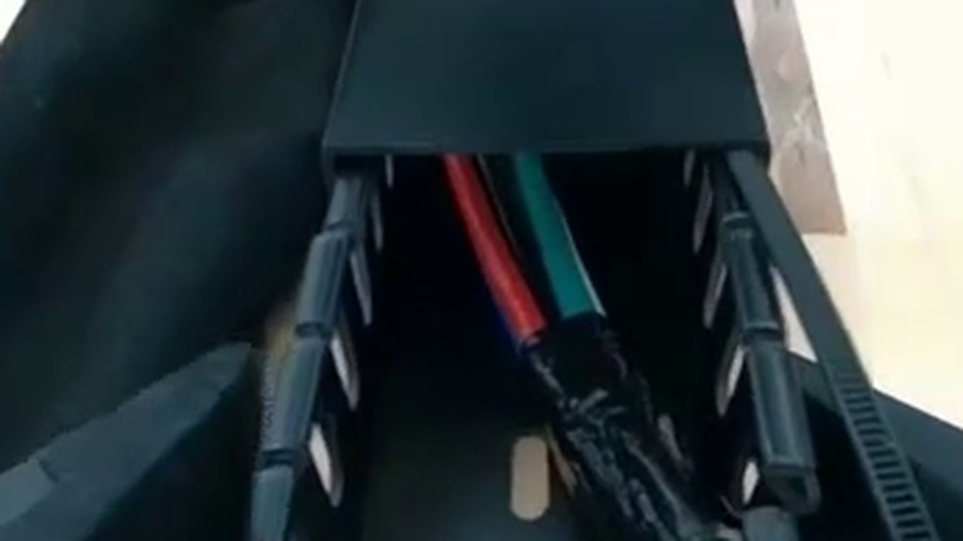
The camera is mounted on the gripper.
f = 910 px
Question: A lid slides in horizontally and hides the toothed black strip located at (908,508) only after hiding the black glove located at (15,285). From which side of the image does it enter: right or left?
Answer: left

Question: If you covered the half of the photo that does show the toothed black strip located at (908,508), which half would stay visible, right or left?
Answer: left

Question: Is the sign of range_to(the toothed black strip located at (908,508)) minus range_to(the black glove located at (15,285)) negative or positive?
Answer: negative

